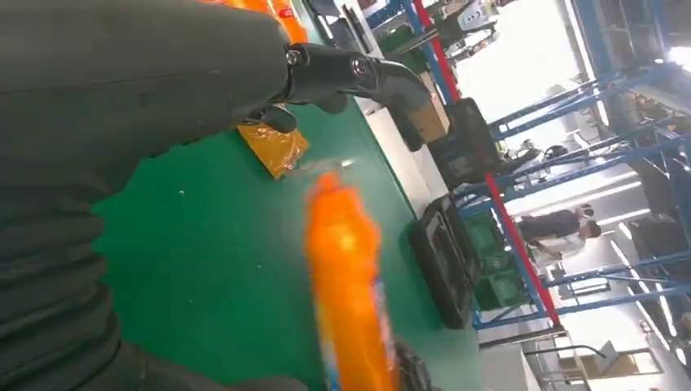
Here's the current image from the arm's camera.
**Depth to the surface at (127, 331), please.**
~9.9 inches

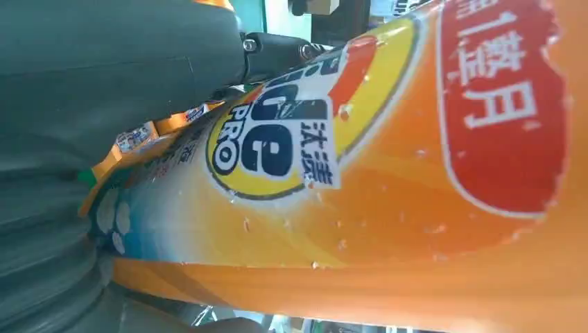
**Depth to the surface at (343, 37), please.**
~70.7 inches

